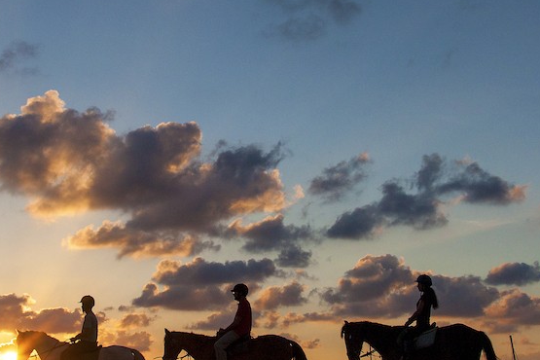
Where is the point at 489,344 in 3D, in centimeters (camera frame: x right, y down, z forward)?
(536, 405, 1917)

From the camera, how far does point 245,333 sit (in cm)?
1933

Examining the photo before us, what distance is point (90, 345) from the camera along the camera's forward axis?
752 inches

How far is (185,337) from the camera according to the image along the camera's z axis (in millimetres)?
19752

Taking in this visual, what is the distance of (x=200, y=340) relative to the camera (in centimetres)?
1965

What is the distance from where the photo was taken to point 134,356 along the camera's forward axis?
19.7 m

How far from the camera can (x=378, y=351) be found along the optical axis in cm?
1957

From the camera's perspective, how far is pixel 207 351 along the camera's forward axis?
1951 centimetres

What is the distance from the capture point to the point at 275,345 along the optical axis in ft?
63.4

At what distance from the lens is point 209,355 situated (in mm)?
19464
